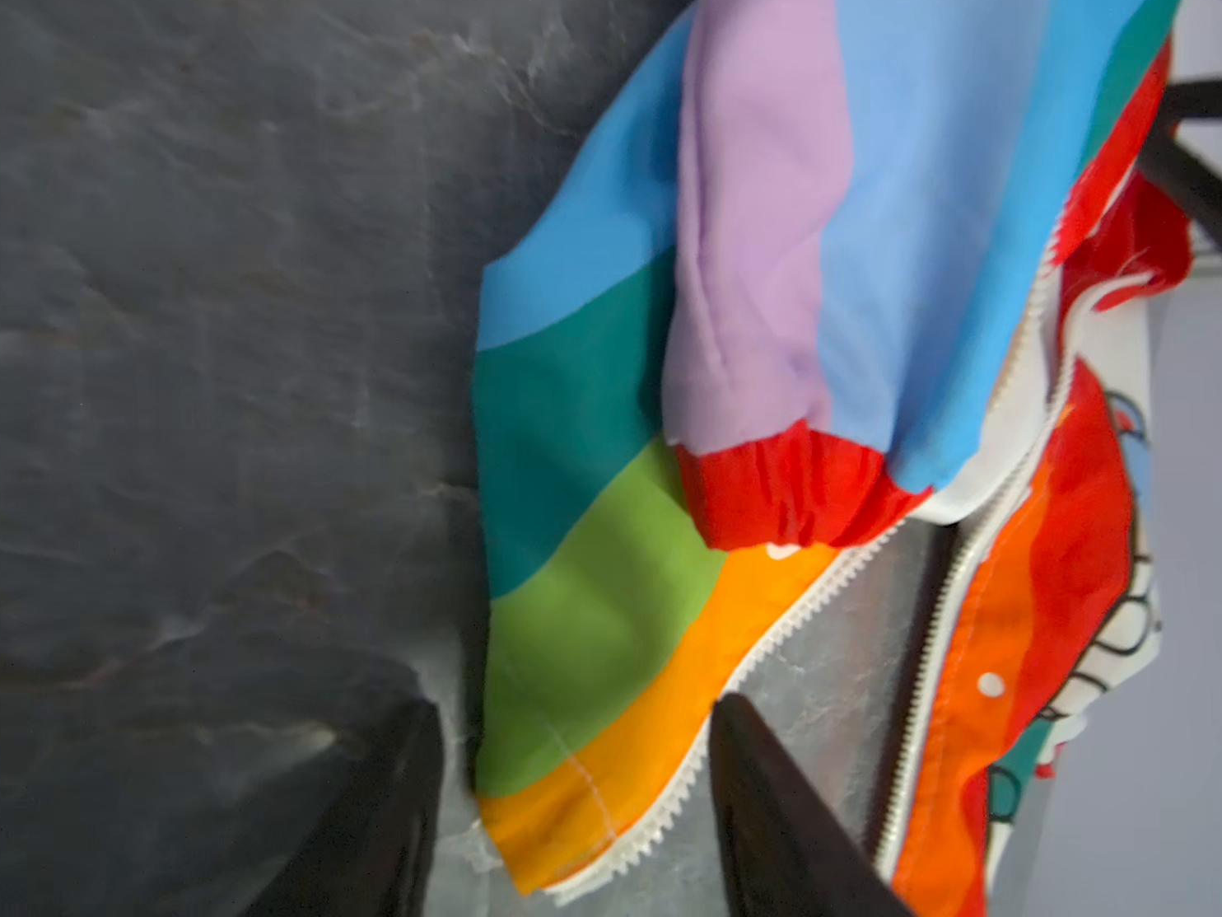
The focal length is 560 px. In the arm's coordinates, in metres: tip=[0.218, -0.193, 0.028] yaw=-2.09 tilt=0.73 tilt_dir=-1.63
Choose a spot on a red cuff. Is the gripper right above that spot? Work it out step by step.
Red cuff: at (790, 485)
Going straight down, the gripper lands at: (542, 721)
Offset right in the picture ≈ 0.037 m
Offset up in the picture ≈ 0.037 m
Picture right, in the arm's axes = (cos(yaw), sin(yaw)) = (cos(-2.09), sin(-2.09)) = (-0.496, -0.868)
Picture up, in the arm's axes = (-sin(yaw), cos(yaw)) = (0.868, -0.496)
Move = offset right * picture right + offset up * picture up = 0.037 * (-0.496, -0.868) + 0.037 * (0.868, -0.496) = (0.014, -0.050) m
Goal = tip + move = (0.218, -0.193) + (0.014, -0.050) = (0.232, -0.243) m
Distance to move = sqrt(0.014^2 + (-0.050)^2) = 0.052 m
Lined up (within 0.02 m)? 0.052 >= 0.02, so no
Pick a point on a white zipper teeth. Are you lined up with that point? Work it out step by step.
White zipper teeth: at (773, 639)
Going straight down, the gripper lands at: (542, 721)
Offset right in the picture ≈ 0.082 m
Offset up in the picture ≈ -0.018 m (measured in the arm's xy plane; from this camera angle, the point appears above the landing spot)
Picture right, in the arm's axes = (cos(yaw), sin(yaw)) = (cos(-2.09), sin(-2.09)) = (-0.496, -0.868)
Picture up, in the arm's axes = (-sin(yaw), cos(yaw)) = (0.868, -0.496)
Move = offset right * picture right + offset up * picture up = 0.082 * (-0.496, -0.868) + (-0.018) * (0.868, -0.496) = (-0.056, -0.062) m
Goal = tip + move = (0.218, -0.193) + (-0.056, -0.062) = (0.162, -0.255) m
Distance to move = sqrt((-0.056)^2 + (-0.062)^2) = 0.084 m
Lined up (within 0.02 m)? 0.084 >= 0.02, so no
